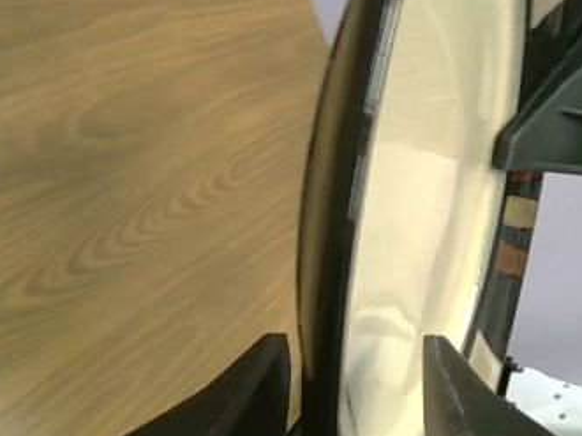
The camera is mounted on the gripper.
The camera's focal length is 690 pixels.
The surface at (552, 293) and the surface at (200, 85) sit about 47.6 cm from each other.
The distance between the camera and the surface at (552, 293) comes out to 77.3 cm.
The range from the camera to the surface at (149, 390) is 42.8 cm.
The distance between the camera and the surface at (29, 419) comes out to 36.1 cm.
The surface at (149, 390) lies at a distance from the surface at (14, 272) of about 10.8 cm.
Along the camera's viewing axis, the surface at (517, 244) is 26.2 cm out.
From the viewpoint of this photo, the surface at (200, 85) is 54.4 cm away.
